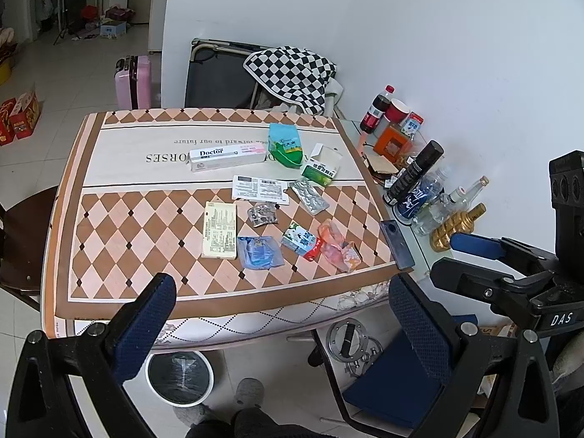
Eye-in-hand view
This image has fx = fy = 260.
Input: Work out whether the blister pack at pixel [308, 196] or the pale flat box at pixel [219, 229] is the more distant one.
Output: blister pack
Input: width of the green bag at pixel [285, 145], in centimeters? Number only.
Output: 9.7
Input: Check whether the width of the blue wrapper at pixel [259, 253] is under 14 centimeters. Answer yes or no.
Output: Yes.
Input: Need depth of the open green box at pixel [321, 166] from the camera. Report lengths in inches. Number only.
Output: 27.1
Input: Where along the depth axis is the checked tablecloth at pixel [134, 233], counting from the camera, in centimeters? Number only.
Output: 49.3
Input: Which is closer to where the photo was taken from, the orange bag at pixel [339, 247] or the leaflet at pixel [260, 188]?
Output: orange bag
